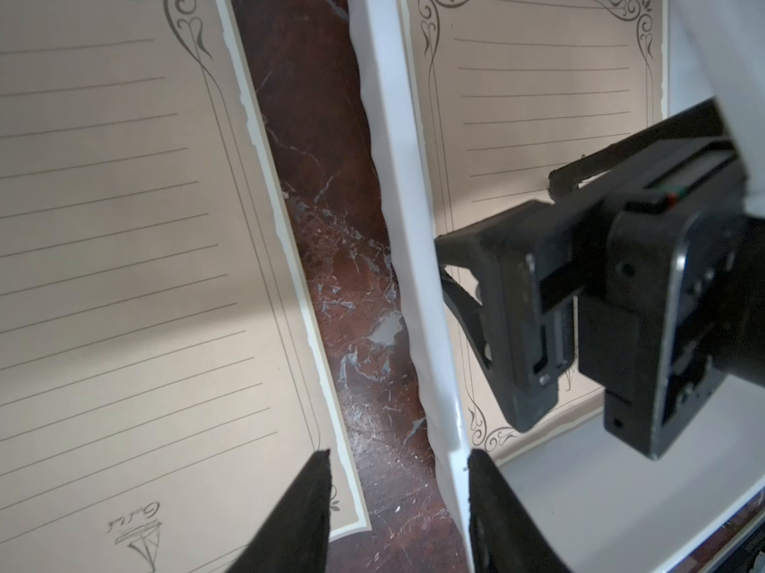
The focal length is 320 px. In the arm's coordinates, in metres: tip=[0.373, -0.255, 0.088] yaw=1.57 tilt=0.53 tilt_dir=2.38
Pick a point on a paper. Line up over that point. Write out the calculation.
Paper: at (141, 404)
Spot straight below the gripper: (345, 378)
Error right in the image ≈ -0.085 m
Error up in the image ≈ 0.001 m
Image right, in the arm's axes = (cos(yaw), sin(yaw)) = (cos(1.57), sin(1.57)) = (0.001, 1.000)
Image up, in the arm's axes = (-sin(yaw), cos(yaw)) = (-1.000, 0.001)
Move = error right · image right + error up · image up = -0.085 · (0.001, 1.000) + 0.001 · (-1.000, 0.001) = (-0.001, -0.085) m
New position = tip + move = (0.373, -0.255) + (-0.001, -0.085) = (0.372, -0.340) m
Length of the move = √((-0.001)² + (-0.085)²) = 0.085 m
Lined up to begin with (within 0.02 m)? 0.085 ≥ 0.02, so no
